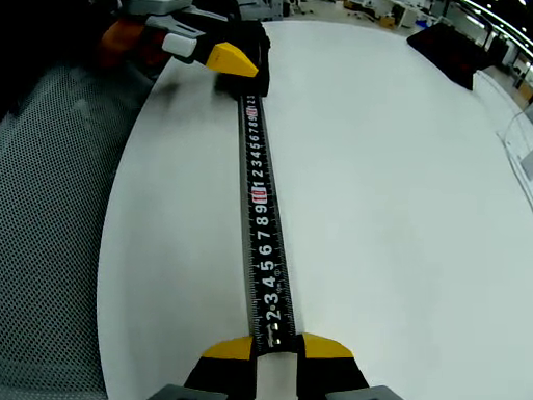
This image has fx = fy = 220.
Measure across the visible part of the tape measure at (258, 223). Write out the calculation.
True span ≈ 2.4 cm
Opposite edges: (244, 226), (280, 221)
Span in pixels = √((280 − 244)² + (226 − 221)²) = 36 px
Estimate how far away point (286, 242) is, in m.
0.147
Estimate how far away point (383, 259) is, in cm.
14.0
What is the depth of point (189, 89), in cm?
22.4
